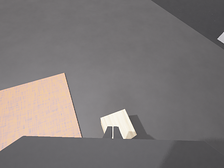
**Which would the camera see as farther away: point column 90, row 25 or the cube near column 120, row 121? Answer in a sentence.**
Of point column 90, row 25 and the cube near column 120, row 121, the more distant from the viewpoint is point column 90, row 25.

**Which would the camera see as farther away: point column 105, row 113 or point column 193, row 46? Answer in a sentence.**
Of point column 105, row 113 and point column 193, row 46, the more distant from the viewpoint is point column 193, row 46.

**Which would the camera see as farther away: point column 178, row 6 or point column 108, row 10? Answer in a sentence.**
Of point column 178, row 6 and point column 108, row 10, the more distant from the viewpoint is point column 178, row 6.

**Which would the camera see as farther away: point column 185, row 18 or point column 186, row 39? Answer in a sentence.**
Of point column 185, row 18 and point column 186, row 39, the more distant from the viewpoint is point column 185, row 18.

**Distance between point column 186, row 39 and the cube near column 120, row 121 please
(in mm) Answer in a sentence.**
A string stretched from point column 186, row 39 to the cube near column 120, row 121 would measure 352 mm.

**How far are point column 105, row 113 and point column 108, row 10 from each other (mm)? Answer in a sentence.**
Point column 105, row 113 and point column 108, row 10 sit about 400 mm from each other.

